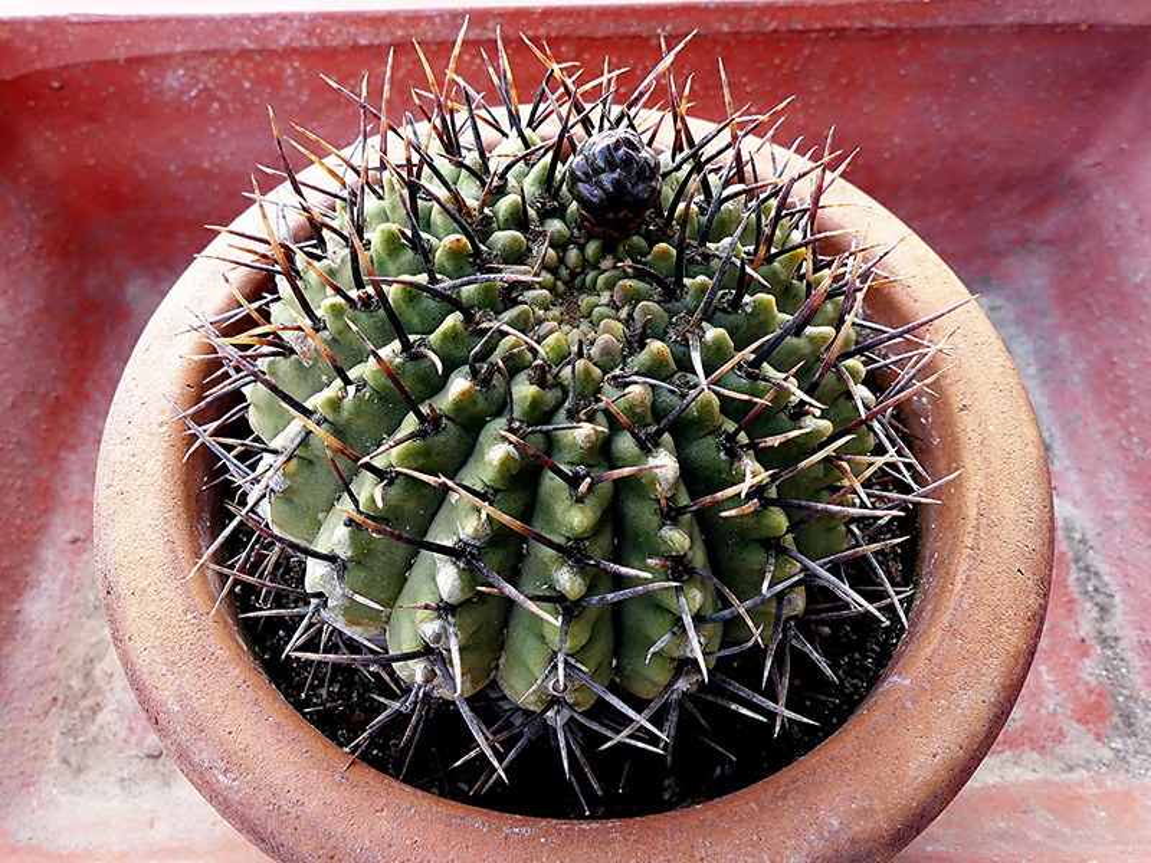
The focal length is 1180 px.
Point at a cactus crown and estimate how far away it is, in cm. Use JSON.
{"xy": [563, 417], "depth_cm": 21.0}
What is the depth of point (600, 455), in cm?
20.8
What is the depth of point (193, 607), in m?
0.255
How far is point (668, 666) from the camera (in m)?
0.222
